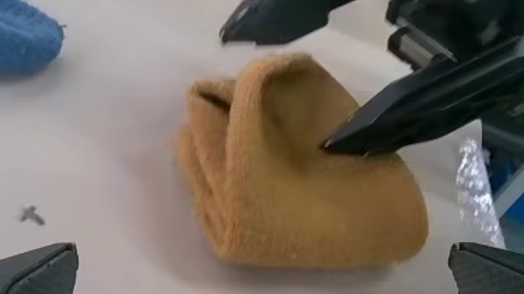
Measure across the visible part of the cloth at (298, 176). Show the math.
Real size ≈ 7.5 cm
Edges: (257, 60), (331, 267)
Size in the image = sqrt((331 - 257)^2 + (267 - 60)^2) = 220 px
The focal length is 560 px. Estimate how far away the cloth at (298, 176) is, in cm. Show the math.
Distance from the camera = focal length * real size / size in the image = 560 * 7.5 / 220 = 19.1 cm
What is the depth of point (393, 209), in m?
0.200
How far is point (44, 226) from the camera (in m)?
0.167
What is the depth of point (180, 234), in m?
0.183
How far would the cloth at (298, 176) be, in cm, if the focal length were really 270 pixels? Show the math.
Distance from the camera = focal length * real size / size in the image = 270 * 7.5 / 220 = 9.2 cm
